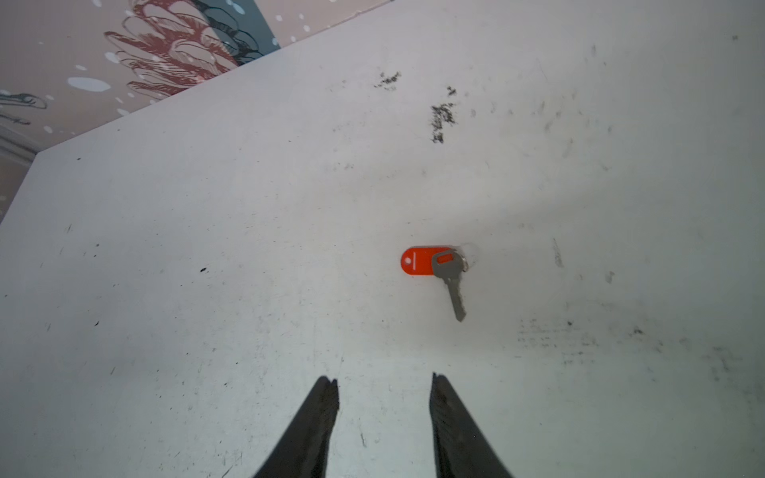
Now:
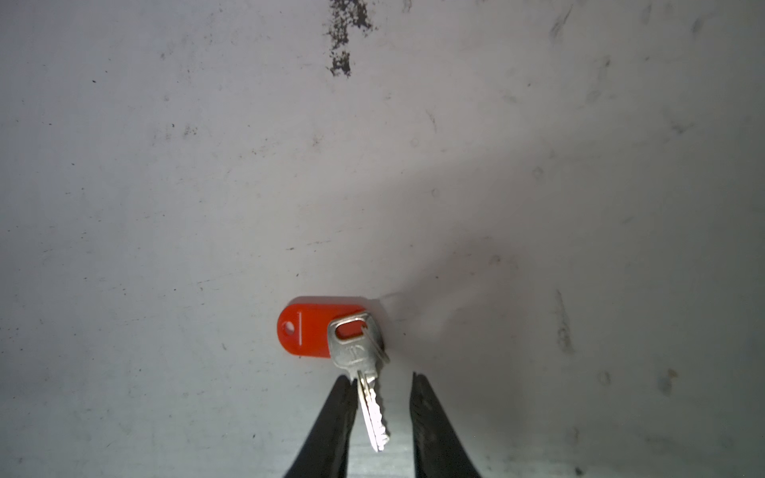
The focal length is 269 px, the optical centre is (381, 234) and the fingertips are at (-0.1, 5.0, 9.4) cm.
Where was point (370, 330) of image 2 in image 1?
[456, 258]
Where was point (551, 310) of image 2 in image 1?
[551, 248]
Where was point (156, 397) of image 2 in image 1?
[318, 304]
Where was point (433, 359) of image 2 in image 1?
[489, 273]
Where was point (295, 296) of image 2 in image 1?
[410, 246]
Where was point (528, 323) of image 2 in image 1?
[540, 254]
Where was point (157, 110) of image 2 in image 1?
[329, 156]
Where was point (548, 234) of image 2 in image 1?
[548, 213]
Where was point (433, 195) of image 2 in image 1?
[488, 197]
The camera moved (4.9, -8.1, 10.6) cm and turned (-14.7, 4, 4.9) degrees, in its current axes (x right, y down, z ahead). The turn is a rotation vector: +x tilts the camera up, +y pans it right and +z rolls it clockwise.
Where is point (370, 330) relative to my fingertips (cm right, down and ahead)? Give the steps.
Match in image 1: (456, 258)
Lens distortion: small
With the camera's turn undone = (456, 258) rotated by (14.7, -4, -4.9) degrees = (436, 183)
Disparity in y = 183 - 330 = -147 px
Pixels from centre = 183 - 234 = -51 px
Depth = (focal length · move down - pixels from centre · move ahead) / disparity = (269 · (-8.1) - (-51) · 10.6) / (-147) = (-2178.9 - (-540.6)) / (-147) = -1638.3 / (-147) = 11.1 cm
Right of the camera ≈ -0.4 cm
Down from the camera ≈ 3.8 cm
From the fingertips = (right, down, depth) - fingertips = (-0.4, 3.8, 11.1) - (-0.1, 5.0, 9.4) = (-0.3, -1.2, 1.7) cm
Would closing now pinch that exact spot? no
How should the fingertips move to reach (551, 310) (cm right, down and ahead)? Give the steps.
Match in image 1: (551, 248)
Lens distortion: small
With the camera's turn undone = (551, 248) rotated by (14.7, -4, -4.9) degrees = (527, 165)
Disparity in y = 165 - 310 = -145 px
Pixels from centre = 165 - 234 = -69 px
Depth = (focal length · move down - pixels from centre · move ahead) / disparity = (269 · (-8.1) - (-69) · 10.6) / (-145) = (-2178.9 - (-731.4)) / (-145) = -1447.5 / (-145) = 10.0 cm
Right of the camera = (x - centre x) · depth / focal length = (551 - 381) · 10.0 / 269 = 6.3 cm
Down from the camera = (y - centre y) · depth / focal length = (310 - 234) · 10.0 / 269 = 2.8 cm
From the fingertips = (right, down, depth) - fingertips = (6.3, 2.8, 10.0) - (-0.1, 5.0, 9.4) = (6.4, -2.2, 0.6) cm
Would closing now pinch that exact spot? no
